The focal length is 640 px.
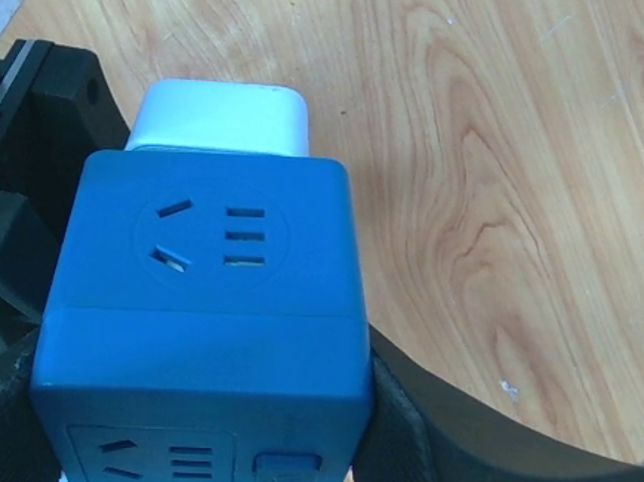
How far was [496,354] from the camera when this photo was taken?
283 millimetres

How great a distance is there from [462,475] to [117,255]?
73 millimetres

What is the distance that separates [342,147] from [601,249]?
0.370ft

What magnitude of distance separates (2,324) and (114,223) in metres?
0.057

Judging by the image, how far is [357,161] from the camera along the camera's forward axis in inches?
11.06

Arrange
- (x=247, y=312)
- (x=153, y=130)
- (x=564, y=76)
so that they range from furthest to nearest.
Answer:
(x=564, y=76), (x=153, y=130), (x=247, y=312)

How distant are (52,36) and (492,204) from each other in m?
0.216

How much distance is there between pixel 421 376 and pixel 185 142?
0.242 feet

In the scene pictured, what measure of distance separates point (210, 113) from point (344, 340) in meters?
0.065

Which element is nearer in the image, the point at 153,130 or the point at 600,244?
the point at 153,130

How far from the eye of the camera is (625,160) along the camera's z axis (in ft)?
0.881

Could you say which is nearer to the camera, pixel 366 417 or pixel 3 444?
pixel 3 444

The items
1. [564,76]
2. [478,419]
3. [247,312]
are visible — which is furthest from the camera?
[564,76]

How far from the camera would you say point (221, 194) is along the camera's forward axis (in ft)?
0.419

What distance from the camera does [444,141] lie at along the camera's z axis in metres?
0.276

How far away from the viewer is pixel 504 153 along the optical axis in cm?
27.4

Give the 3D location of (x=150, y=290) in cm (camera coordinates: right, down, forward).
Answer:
(-3.1, 0.9, 11.2)

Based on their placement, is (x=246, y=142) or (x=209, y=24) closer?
(x=246, y=142)

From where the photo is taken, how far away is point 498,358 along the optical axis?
0.928 ft

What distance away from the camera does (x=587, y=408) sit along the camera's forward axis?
0.922ft

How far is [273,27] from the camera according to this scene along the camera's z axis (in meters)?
0.279

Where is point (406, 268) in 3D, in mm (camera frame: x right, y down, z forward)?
(35, 12, 283)

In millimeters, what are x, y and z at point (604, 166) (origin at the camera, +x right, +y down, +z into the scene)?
(111, -30, 270)
